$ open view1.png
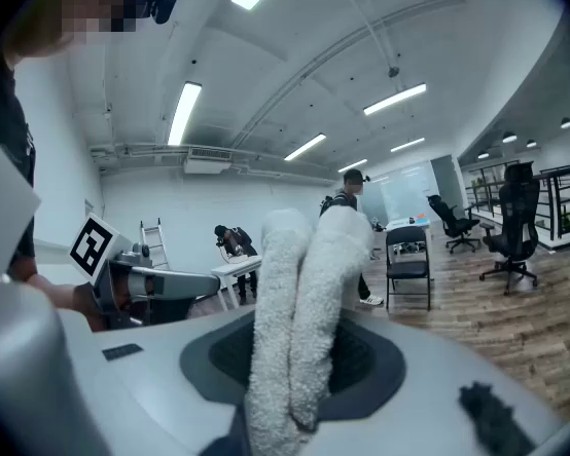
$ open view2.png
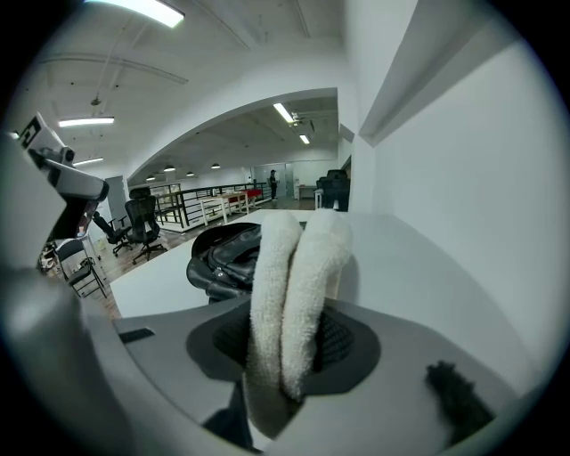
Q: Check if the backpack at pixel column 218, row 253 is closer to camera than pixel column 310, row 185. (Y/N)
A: Y.
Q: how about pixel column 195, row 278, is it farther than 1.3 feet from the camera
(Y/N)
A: N.
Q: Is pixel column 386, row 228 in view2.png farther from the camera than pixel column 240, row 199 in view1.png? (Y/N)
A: N.
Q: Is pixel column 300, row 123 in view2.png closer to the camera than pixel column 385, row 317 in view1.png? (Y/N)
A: N.
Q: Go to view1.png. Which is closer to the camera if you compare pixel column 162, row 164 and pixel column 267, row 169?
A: Pixel column 162, row 164.
